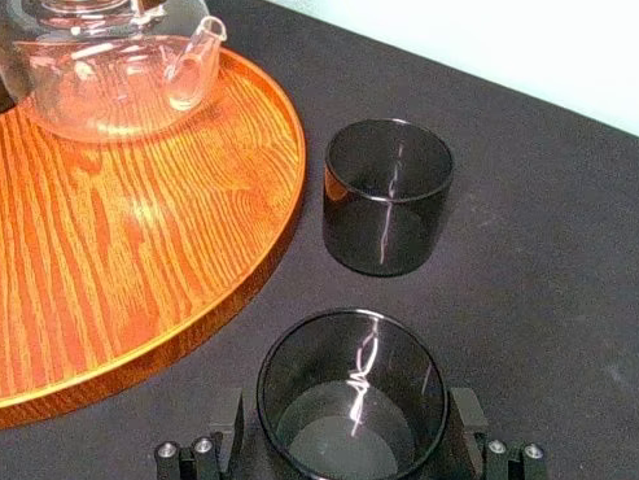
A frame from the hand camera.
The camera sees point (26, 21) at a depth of 0.306 m.
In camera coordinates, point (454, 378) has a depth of 0.237 m.
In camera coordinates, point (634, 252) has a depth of 0.289 m.
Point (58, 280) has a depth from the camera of 0.270 m.
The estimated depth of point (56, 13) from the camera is 0.300 m.
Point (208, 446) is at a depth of 0.151 m.
